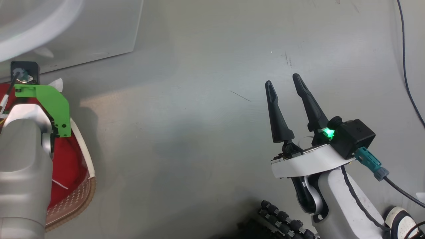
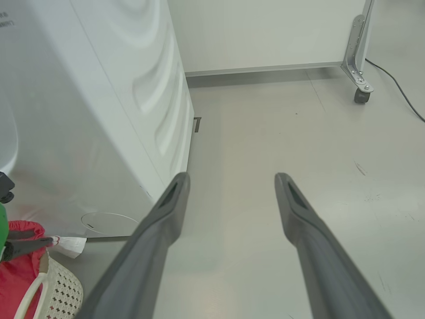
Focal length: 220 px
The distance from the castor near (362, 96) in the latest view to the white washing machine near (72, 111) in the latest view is 851 millimetres.
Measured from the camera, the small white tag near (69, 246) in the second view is 403 millimetres away.
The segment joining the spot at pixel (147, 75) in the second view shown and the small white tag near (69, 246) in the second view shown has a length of 350 millimetres.
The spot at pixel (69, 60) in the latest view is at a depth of 213 millimetres.
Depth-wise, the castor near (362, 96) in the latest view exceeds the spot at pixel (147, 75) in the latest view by 336 millimetres.
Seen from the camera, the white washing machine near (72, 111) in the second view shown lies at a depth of 242 millimetres.
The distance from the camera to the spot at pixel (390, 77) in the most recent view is 869 millimetres.
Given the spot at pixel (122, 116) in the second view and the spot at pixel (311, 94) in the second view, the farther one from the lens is the spot at pixel (311, 94) in the second view.
